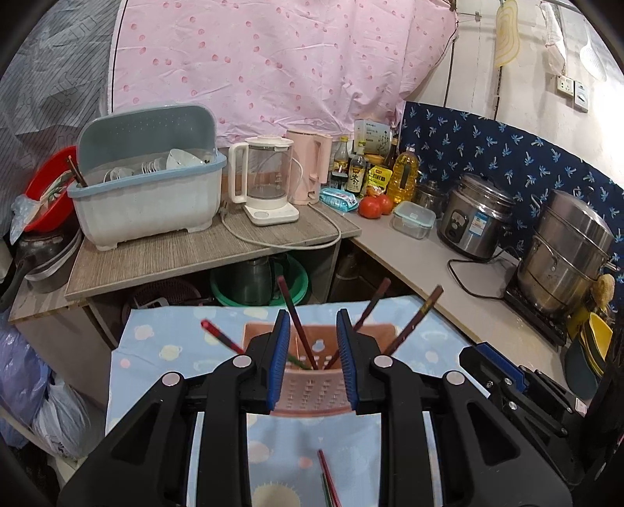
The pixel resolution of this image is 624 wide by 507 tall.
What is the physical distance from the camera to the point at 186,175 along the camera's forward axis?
0.440 metres

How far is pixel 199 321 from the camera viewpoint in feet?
1.348

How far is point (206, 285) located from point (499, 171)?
121.1 centimetres

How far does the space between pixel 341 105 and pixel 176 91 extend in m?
0.664

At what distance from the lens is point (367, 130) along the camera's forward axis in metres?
1.015

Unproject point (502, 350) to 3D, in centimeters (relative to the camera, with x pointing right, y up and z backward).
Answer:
(43.0, -22.0, -38.3)

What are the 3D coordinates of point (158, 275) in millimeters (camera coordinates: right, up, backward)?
(-315, -46, -416)

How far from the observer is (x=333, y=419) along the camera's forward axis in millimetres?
295

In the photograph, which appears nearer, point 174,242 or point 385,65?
point 174,242

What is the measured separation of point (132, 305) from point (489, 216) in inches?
46.95

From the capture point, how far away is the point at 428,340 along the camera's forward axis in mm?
445

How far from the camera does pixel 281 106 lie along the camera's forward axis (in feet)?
2.413

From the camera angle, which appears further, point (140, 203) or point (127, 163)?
point (127, 163)

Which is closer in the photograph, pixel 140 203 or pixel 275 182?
pixel 140 203

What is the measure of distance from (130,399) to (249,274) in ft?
1.733

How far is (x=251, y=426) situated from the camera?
266mm

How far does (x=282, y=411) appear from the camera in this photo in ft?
0.933

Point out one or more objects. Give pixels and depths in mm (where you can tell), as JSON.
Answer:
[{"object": "blue-grey dish rack", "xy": [144, 199], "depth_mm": 413}, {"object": "glass kettle", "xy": [269, 183]}, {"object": "food box", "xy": [413, 218], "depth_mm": 744}, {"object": "pale blue patterned cloth", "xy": [163, 351], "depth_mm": 335}, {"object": "pink kettle", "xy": [309, 167], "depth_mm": 715}, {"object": "pink slotted utensil basket", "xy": [307, 394], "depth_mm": 253}]
